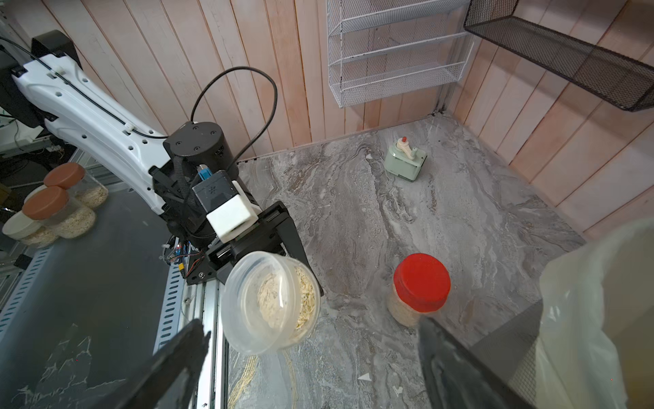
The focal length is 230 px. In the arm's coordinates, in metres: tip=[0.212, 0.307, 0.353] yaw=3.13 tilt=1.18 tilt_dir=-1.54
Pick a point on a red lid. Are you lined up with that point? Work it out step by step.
Red lid: at (421, 278)
Where the gripper would land if it went straight down: (339, 391)
Offset right in the picture ≈ 0.122 m
Offset up in the picture ≈ 0.106 m
Picture right, in the arm's axes = (cos(yaw), sin(yaw)) = (cos(3.13), sin(3.13)) = (-1.000, 0.012)
Picture up, in the arm's axes = (-sin(yaw), cos(yaw)) = (-0.012, -1.000)
Move = offset right × picture right + offset up × picture up = 0.122 × (-1.000, 0.012) + 0.106 × (-0.012, -1.000) = (-0.123, -0.105) m
Target = tip + move = (0.212, 0.307) + (-0.123, -0.105) = (0.089, 0.202) m
Distance to move = √((-0.123)² + (-0.105)²) = 0.162 m
Lined up (within 0.02 m)? 0.162 ≥ 0.02, so no
